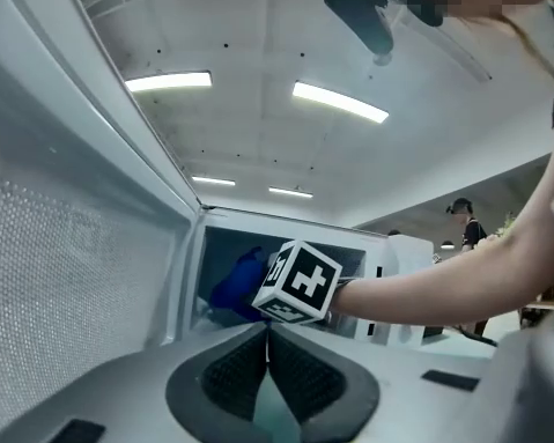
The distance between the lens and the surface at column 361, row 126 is 11 feet.
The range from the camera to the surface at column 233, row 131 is 13 feet.
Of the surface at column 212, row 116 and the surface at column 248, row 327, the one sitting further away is the surface at column 212, row 116.
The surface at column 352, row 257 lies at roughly 1 foot from the camera.
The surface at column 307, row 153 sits 15 feet from the camera.
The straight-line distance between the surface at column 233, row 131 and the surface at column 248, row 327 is 15 feet.
